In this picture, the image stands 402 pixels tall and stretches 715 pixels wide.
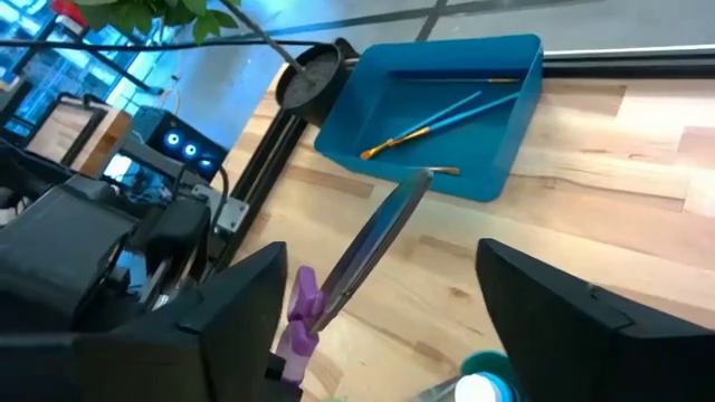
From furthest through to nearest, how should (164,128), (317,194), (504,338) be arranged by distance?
(164,128) → (317,194) → (504,338)

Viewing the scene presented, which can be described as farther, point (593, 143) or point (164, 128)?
point (164, 128)

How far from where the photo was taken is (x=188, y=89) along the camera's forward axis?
3372 mm

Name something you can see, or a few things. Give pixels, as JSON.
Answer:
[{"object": "blades", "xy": [374, 239]}]

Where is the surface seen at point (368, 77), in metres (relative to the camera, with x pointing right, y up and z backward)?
(0.018, 0.181, -0.549)

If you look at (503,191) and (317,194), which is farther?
(317,194)

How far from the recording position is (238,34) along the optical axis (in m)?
3.194

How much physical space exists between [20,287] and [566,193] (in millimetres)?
406

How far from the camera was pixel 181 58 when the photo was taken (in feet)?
12.719

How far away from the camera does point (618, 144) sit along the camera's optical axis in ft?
1.169

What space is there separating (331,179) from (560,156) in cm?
30.9

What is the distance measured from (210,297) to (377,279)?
1.246 ft

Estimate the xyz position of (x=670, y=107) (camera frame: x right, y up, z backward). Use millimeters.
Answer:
(303, 86, -346)

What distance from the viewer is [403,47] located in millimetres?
504

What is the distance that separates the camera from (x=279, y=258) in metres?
0.096

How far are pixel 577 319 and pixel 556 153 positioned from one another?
0.370 metres

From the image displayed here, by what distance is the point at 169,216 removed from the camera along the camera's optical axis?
0.214m

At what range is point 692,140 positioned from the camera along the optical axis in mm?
325
